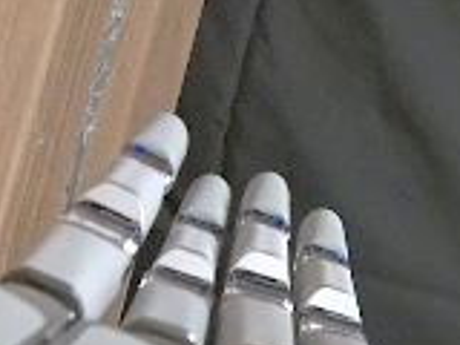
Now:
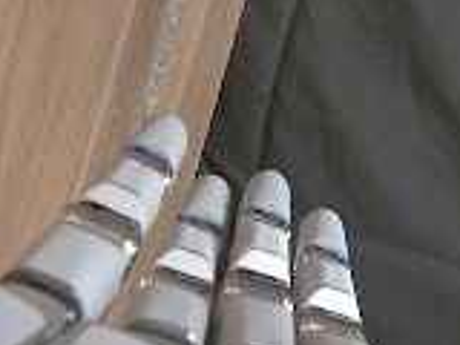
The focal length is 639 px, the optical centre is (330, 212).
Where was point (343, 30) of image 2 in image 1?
[303, 49]
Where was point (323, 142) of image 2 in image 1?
[286, 167]
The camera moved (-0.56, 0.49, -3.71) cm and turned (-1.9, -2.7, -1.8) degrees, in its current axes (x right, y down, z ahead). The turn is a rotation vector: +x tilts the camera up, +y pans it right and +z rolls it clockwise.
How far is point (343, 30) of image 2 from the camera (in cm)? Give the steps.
Match in image 1: (303, 49)
Lens distortion: small, but non-square pixels can throw off triangulation
Depth ≈ 67.6 cm
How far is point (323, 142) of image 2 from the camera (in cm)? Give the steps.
Match in image 1: (286, 167)
Lens distortion: small, but non-square pixels can throw off triangulation
Depth ≈ 67.7 cm
